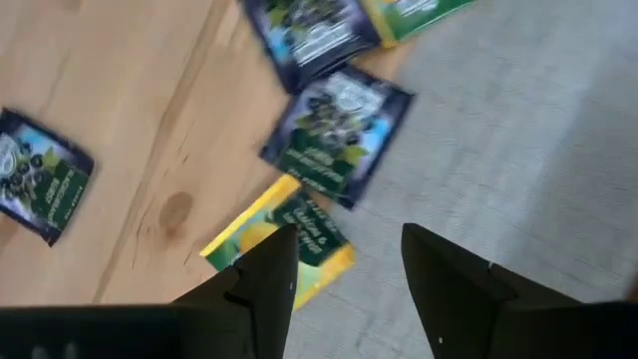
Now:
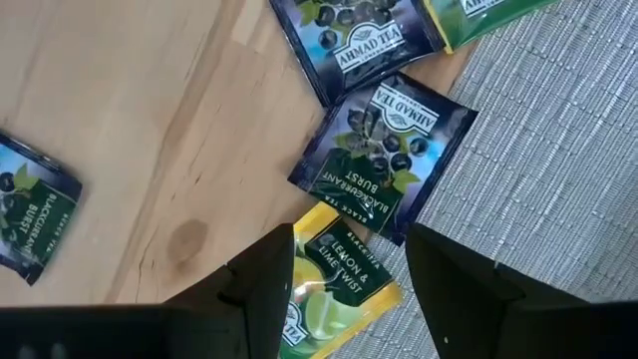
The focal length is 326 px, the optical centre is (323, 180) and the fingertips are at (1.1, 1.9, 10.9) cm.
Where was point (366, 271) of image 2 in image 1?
[325, 235]
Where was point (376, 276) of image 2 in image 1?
[333, 239]
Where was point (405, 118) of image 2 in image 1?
[354, 101]
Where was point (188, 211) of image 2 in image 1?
[177, 185]
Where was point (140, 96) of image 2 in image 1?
[141, 90]
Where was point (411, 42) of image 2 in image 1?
[357, 38]
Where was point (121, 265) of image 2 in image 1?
[122, 232]
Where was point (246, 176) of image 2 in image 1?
[225, 154]
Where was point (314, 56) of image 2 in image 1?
[279, 52]
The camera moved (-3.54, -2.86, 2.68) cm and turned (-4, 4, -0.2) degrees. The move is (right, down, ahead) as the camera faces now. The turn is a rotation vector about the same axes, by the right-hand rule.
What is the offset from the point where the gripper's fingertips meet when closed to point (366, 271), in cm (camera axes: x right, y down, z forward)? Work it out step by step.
Same point in image 1: (325, 235)
Lens distortion: small
With the camera's turn undone = (325, 235) rotated by (4, -4, 0.2) degrees = (302, 212)
Parallax in x = 302 - 366 = -64 px
Pixels from centre = 302 - 323 = -21 px
Depth = (focal length * move right - pixels from centre * move ahead) / parallax = (326 * (-3.54) - (-21) * 2.68) / (-64) = (-1154.04 - (-56.28)) / (-64) = -1097.76 / (-64) = 17.2 cm
Right of the camera = (x - centre x) * depth / focal length = (366 - 323) * 17.2 / 326 = 2.3 cm
Down from the camera = (y - centre y) * depth / focal length = (271 - 180) * 17.2 / 326 = 4.8 cm
Offset = (right, down, depth) - fingertips = (2.3, 4.8, 17.2) - (1.1, 1.9, 10.9) = (1.2, 2.9, 6.3) cm
Between the fingers? no
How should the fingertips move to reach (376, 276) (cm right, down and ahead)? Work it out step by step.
Same point in image 1: (333, 239)
Lens distortion: small
With the camera's turn undone = (333, 239) rotated by (4, -4, 0.2) degrees = (310, 216)
Parallax in x = 310 - 376 = -66 px
Pixels from centre = 310 - 323 = -13 px
Depth = (focal length * move right - pixels from centre * move ahead) / parallax = (326 * (-3.54) - (-13) * 2.68) / (-66) = (-1154.04 - (-34.84)) / (-66) = -1119.2 / (-66) = 17.0 cm
Right of the camera = (x - centre x) * depth / focal length = (376 - 323) * 17.0 / 326 = 2.8 cm
Down from the camera = (y - centre y) * depth / focal length = (276 - 180) * 17.0 / 326 = 5.0 cm
Offset = (right, down, depth) - fingertips = (2.8, 5.0, 17.0) - (1.1, 1.9, 10.9) = (1.7, 3.1, 6.1) cm
Between the fingers? no
